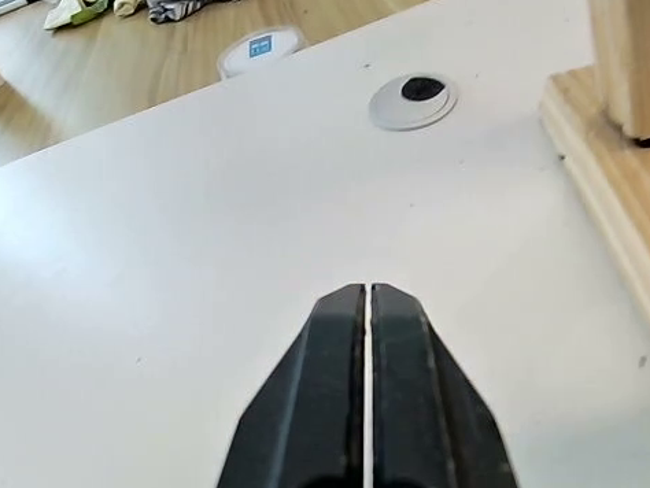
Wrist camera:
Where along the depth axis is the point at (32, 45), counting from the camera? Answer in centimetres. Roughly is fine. 64cm
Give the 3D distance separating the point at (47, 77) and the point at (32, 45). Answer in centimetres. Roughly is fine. 15cm
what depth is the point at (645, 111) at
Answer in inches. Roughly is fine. 6in
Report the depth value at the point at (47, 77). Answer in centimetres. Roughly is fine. 55cm
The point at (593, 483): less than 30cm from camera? yes
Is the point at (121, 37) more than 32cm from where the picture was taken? yes
